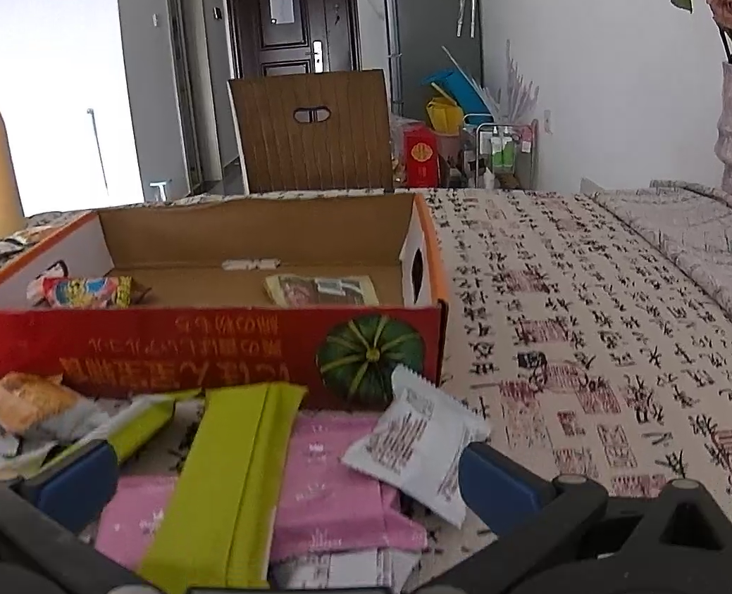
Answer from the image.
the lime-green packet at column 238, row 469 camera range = 8.0 inches
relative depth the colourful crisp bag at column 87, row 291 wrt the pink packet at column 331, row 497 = 6.9 inches
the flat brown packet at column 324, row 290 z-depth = 16.5 inches
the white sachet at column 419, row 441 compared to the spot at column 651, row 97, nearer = The white sachet at column 419, row 441
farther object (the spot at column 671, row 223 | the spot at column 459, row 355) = The spot at column 671, row 223
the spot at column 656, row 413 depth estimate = 11.4 inches
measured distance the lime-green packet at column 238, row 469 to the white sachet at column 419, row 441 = 3.3 inches
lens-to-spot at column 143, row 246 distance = 19.8 inches
